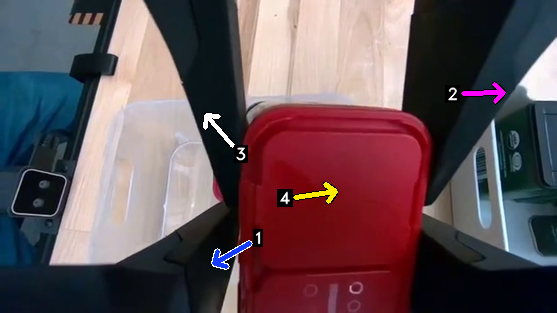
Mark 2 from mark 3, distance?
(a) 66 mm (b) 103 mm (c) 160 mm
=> a
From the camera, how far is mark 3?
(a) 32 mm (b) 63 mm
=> b
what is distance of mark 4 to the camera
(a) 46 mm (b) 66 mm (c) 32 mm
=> b
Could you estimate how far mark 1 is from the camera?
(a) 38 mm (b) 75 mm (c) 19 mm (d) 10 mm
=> b
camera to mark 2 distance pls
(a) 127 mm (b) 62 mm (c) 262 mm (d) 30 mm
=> b
